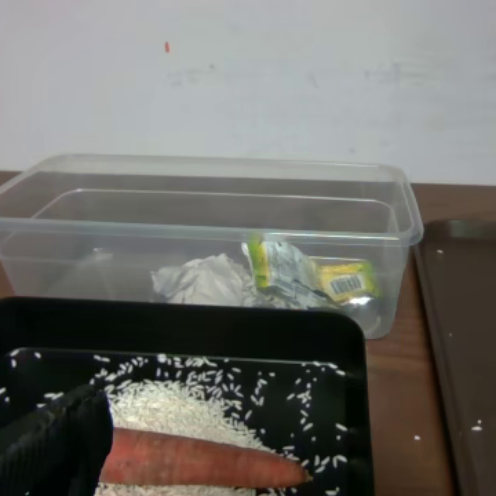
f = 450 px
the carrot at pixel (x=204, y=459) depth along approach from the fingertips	9.1cm
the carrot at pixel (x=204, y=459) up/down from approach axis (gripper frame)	13.1cm down
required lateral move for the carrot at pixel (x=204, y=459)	left
